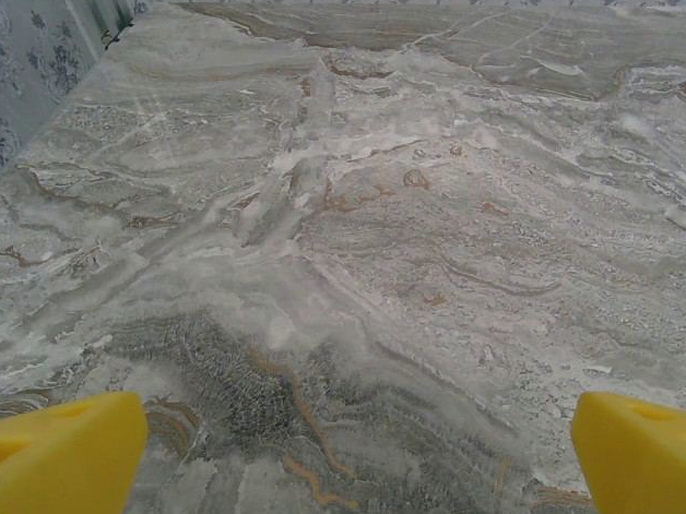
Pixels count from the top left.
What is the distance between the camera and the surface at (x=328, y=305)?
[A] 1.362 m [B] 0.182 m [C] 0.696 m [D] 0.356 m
[B]
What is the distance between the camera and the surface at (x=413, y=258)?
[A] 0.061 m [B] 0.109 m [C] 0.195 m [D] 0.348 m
[C]
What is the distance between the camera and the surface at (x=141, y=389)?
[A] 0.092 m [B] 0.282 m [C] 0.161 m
[C]
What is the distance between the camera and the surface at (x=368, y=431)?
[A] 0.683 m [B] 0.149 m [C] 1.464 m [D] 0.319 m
[B]
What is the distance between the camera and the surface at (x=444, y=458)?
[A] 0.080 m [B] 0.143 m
[B]
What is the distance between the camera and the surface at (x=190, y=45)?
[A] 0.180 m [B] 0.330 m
[B]
